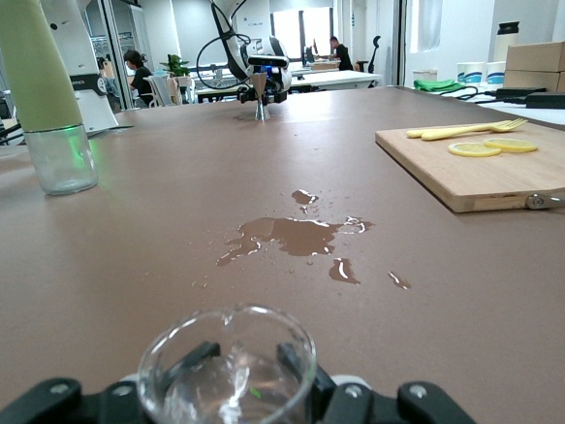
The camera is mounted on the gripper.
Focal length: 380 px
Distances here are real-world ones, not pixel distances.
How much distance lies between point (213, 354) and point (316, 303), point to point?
Just about 93 millimeters.
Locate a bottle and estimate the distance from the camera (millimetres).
(43, 92), 449 millimeters
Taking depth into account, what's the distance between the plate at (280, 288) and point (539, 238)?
The camera can't see the plate from here.
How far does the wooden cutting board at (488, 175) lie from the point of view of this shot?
The camera is 369 millimeters from the wooden cutting board at (488, 175).
